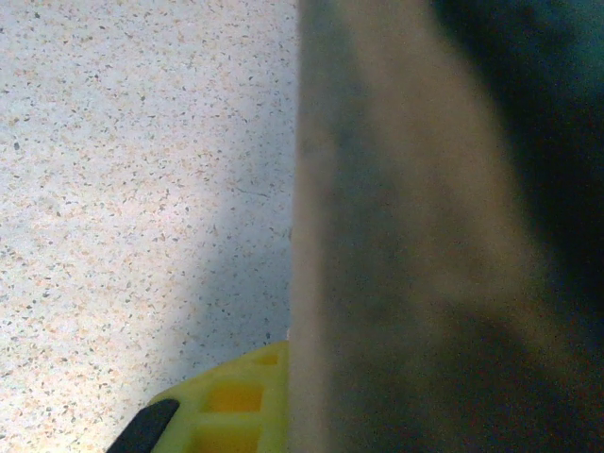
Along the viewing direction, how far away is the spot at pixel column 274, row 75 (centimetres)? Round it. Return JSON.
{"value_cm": 33}
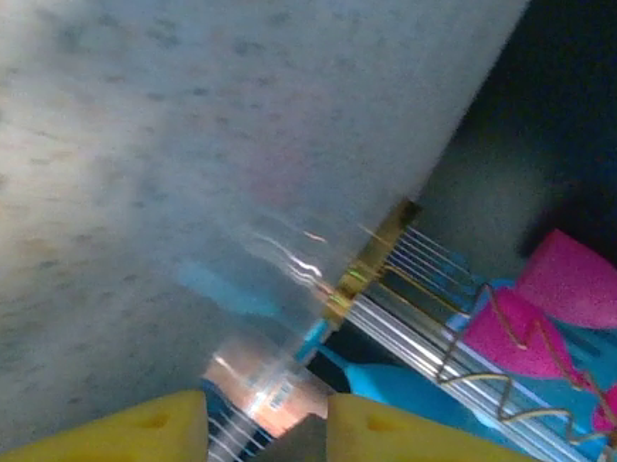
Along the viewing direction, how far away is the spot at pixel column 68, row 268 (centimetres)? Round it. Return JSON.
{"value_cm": 9}
